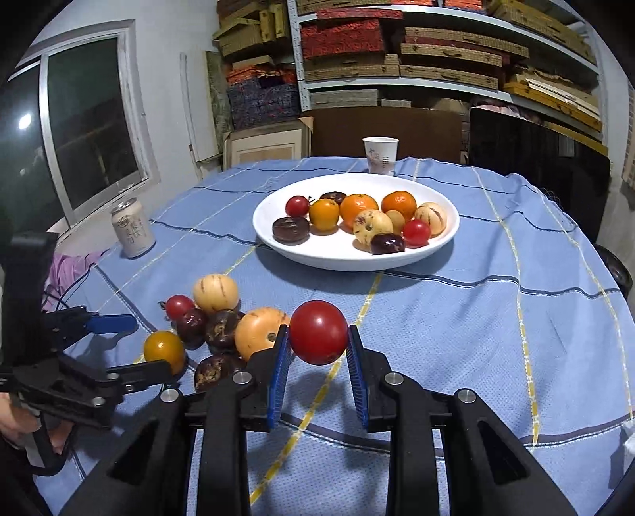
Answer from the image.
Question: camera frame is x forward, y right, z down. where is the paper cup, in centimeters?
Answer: (42.5, 11.9, -24.0)

